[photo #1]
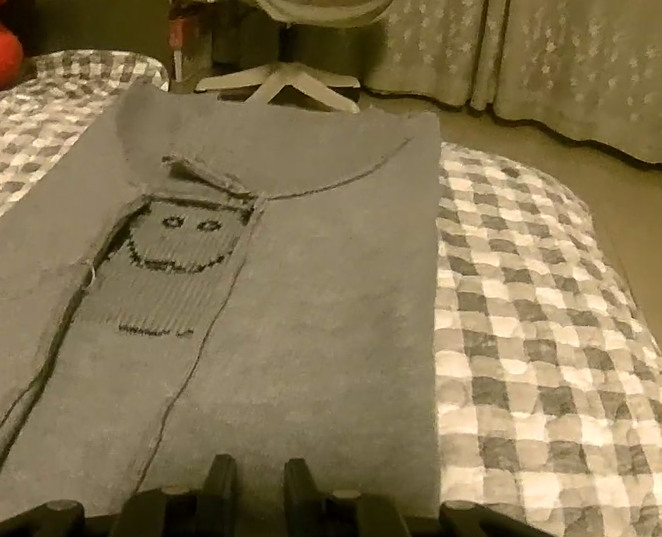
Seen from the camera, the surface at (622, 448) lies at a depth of 8.0in.
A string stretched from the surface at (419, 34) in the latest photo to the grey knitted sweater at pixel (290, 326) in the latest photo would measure 70.4in.
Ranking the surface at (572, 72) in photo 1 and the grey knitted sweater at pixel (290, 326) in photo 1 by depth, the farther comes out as the surface at (572, 72) in photo 1.
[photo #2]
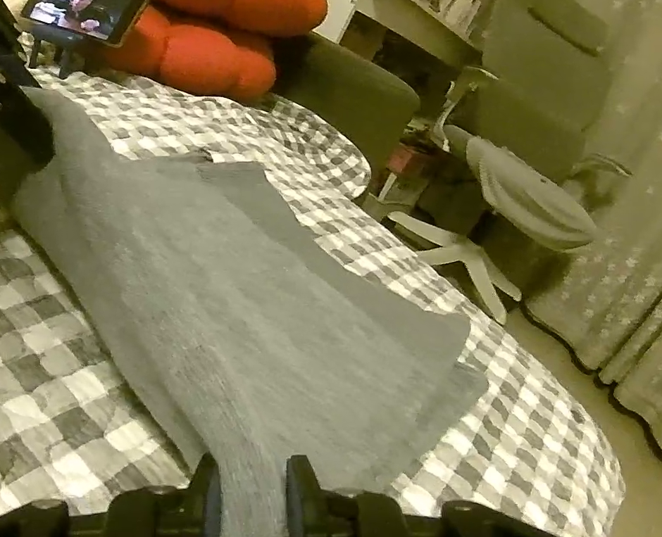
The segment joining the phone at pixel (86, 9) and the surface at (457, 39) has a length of 54.7in.
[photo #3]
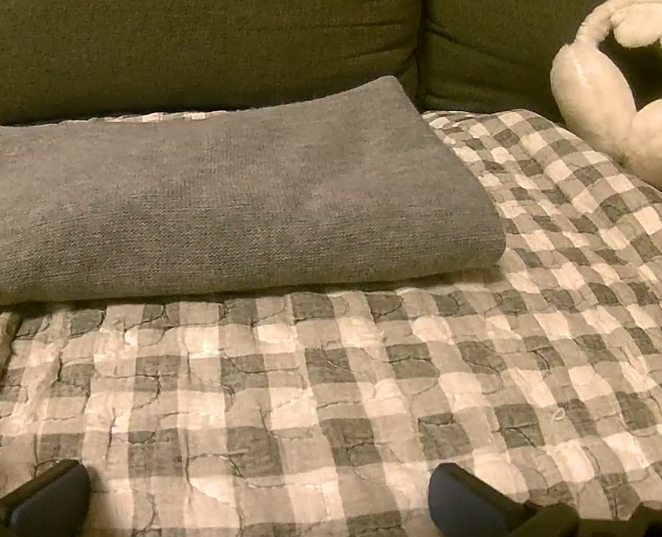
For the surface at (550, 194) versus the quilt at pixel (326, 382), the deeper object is the surface at (550, 194).
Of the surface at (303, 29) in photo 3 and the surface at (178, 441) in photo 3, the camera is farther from the surface at (303, 29) in photo 3.
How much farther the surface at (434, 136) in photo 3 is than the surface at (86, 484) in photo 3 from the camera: 5.2in.
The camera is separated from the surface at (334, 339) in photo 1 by 8.7in.
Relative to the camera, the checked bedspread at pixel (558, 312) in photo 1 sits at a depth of 10.9in.
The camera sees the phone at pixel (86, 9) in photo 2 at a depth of 21.3in.
